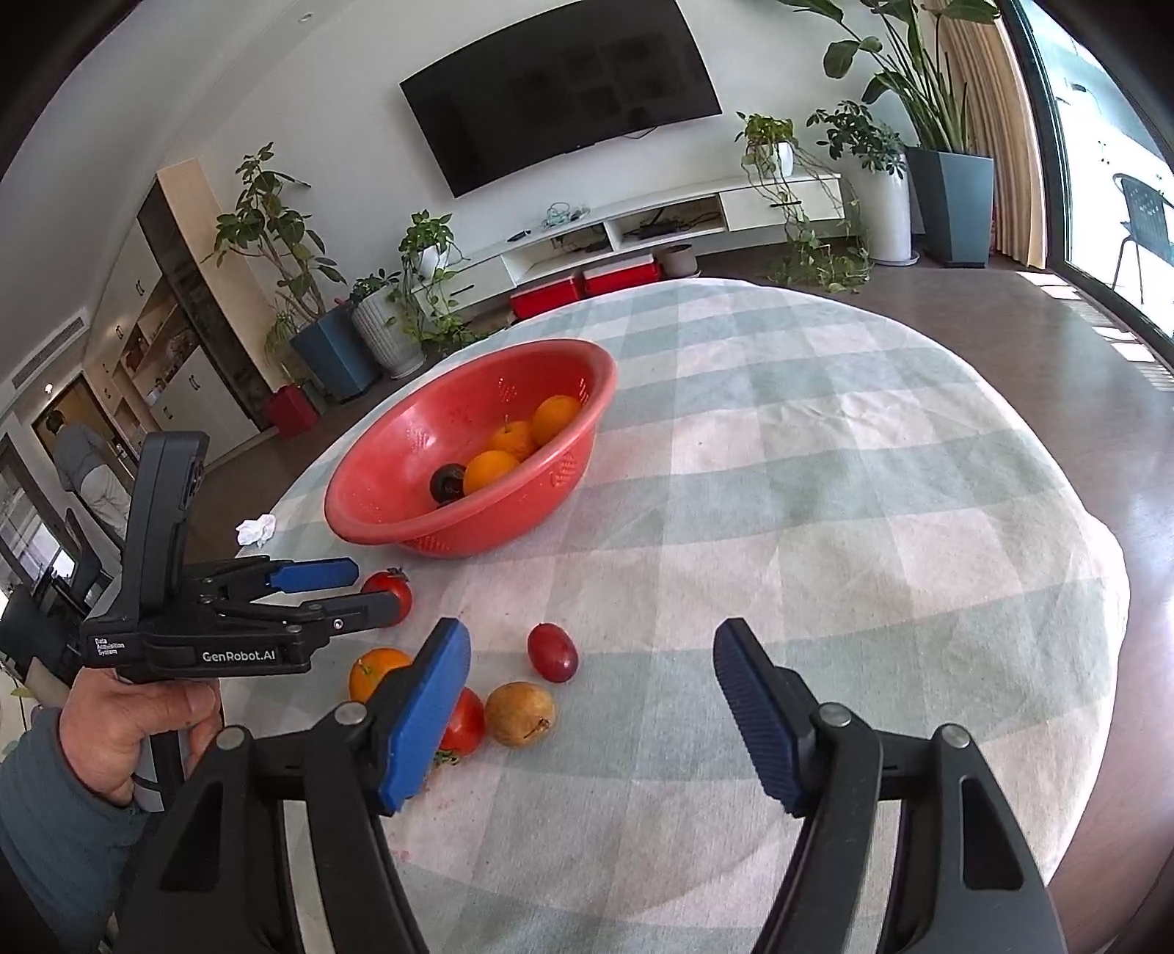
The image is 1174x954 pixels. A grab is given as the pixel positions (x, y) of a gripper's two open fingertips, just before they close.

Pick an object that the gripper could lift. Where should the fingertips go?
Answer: [[494, 669], [572, 779]]

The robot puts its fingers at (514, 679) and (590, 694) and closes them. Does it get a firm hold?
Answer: No

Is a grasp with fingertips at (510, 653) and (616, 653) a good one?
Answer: Yes

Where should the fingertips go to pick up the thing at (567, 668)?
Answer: [[518, 658], [603, 659]]

